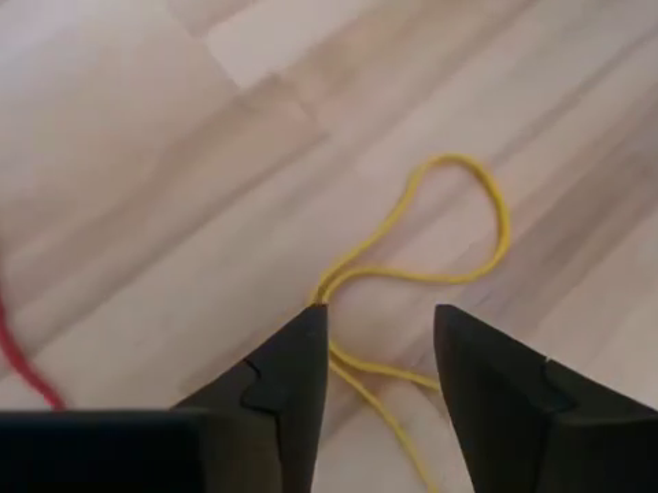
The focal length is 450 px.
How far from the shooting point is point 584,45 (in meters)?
0.163

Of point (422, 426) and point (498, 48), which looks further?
point (498, 48)

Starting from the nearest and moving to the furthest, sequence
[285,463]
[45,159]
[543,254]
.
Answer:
[285,463] < [45,159] < [543,254]

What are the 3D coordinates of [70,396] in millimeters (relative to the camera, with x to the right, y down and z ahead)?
(-68, 40, 118)

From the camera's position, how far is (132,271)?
0.125 meters

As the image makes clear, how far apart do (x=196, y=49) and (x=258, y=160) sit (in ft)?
0.130

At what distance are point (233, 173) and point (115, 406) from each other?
72mm

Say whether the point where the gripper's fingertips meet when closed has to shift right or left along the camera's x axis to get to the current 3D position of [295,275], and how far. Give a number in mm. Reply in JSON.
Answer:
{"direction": "left", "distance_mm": 24}

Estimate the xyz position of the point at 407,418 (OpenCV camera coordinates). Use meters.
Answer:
(0.024, 0.052, 0.132)

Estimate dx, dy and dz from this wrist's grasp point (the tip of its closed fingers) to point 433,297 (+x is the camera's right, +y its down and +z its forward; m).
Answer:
(0.019, -0.004, 0.030)

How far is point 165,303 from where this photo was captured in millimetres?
125

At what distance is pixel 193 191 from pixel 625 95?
0.160 meters

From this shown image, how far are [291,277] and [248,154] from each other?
40 mm

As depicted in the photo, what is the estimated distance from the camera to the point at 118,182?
12.8 centimetres

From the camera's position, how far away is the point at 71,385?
0.119m

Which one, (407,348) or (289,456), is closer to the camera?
(289,456)

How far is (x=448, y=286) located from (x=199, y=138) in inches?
3.51

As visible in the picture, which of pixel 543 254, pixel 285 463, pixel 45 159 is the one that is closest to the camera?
pixel 285 463

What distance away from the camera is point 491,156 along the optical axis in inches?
5.88

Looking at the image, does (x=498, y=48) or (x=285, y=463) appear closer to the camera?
(x=285, y=463)

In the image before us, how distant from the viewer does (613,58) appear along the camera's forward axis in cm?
16.4

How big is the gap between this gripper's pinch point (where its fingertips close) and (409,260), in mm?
36

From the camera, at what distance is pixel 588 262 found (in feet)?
0.492

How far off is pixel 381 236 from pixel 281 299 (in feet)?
0.120

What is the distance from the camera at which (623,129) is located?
160mm

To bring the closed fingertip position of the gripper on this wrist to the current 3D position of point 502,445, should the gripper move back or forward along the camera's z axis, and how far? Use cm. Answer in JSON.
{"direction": "back", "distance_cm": 4.0}

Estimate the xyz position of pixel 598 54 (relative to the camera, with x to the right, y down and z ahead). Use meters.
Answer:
(0.102, -0.073, 0.163)
